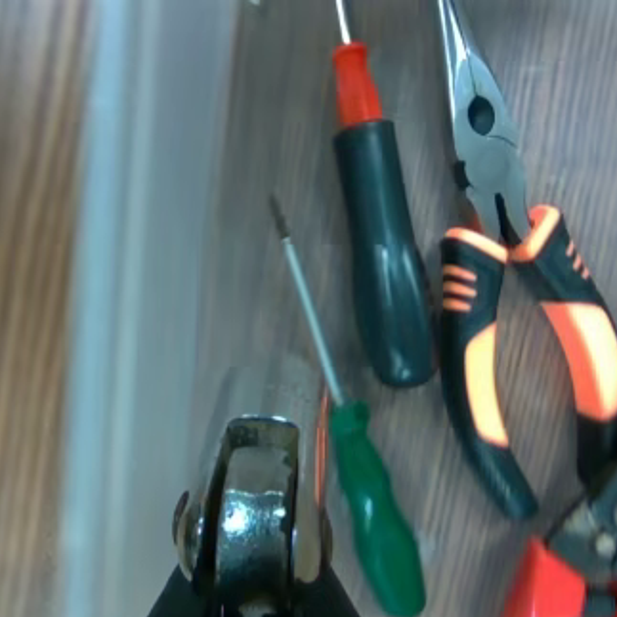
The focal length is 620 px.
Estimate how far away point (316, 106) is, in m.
0.192
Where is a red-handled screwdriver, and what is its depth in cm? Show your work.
Position in the image: (388, 268)
Opposite edges: (360, 42), (402, 387)
Size in pixels = √((402 − 360)² + (387 − 42)²) = 348 px
True size ≈ 10.1 cm
Distance from the camera = focal length × true size / size in pixels = 620 × 10.1 / 348 = 18.0 cm
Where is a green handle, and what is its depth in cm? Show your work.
Position in the image: (384, 541)
Opposite edges: (354, 518), (397, 504)
Size in pixels = √((397 − 354)² + (518 − 504)²) = 45 px
True size ≈ 1.5 cm
Distance from the camera = focal length × true size / size in pixels = 620 × 1.5 / 45 = 20.7 cm
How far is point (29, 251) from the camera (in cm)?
19.6
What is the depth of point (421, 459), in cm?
20.6
